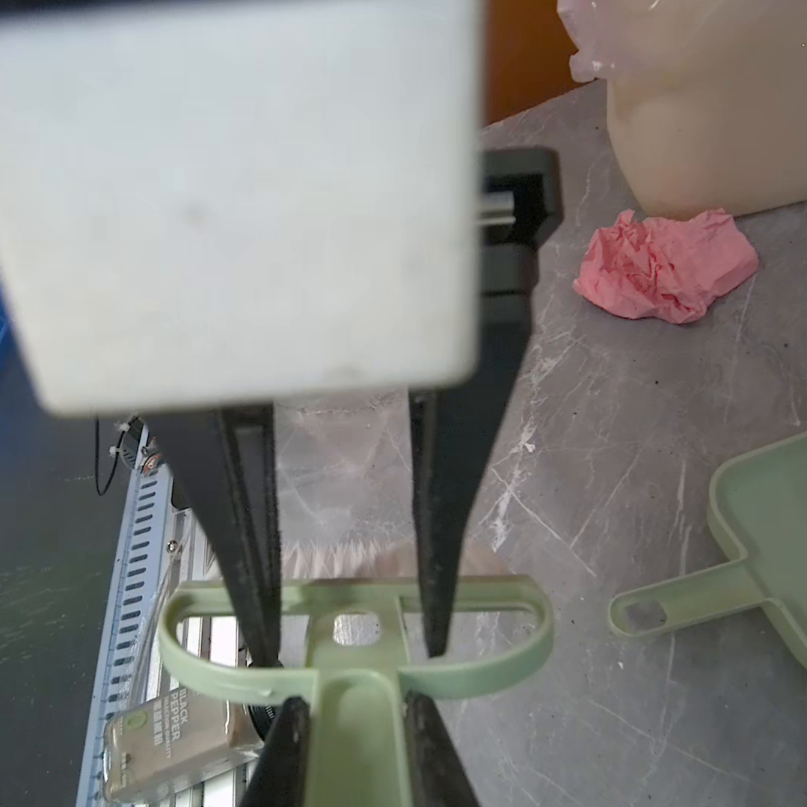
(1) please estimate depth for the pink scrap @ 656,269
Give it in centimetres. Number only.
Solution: 36
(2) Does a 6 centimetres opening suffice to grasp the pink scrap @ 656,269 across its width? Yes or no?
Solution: No
